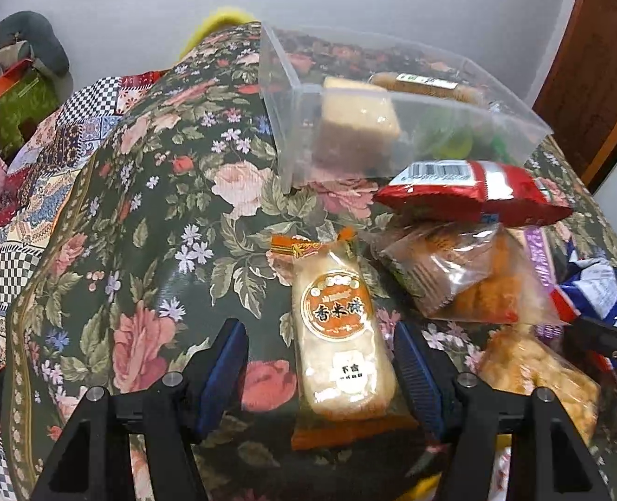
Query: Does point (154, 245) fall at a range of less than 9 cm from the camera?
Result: No.
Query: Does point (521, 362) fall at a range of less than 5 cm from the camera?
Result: No.
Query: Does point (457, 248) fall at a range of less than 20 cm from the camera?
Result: Yes.
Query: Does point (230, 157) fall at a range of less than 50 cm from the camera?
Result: Yes.
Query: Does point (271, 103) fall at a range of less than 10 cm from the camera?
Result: No.
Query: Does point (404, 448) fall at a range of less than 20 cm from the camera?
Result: Yes.
